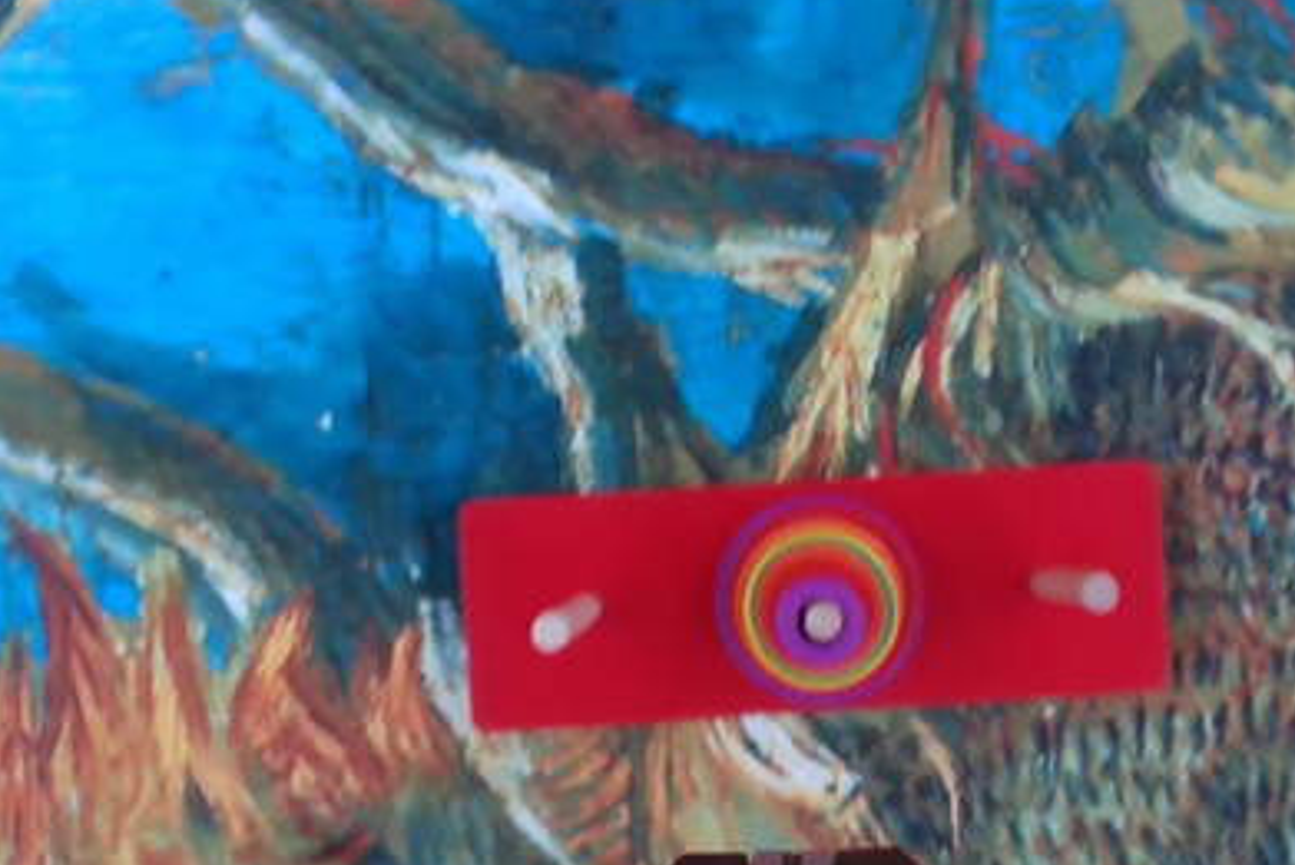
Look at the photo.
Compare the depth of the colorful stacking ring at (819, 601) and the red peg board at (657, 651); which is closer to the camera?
Looks like the colorful stacking ring.

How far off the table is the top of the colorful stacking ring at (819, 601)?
It reaches 0.071 m.

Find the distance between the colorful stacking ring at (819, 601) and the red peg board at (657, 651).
About 0.072 m, straight-line.

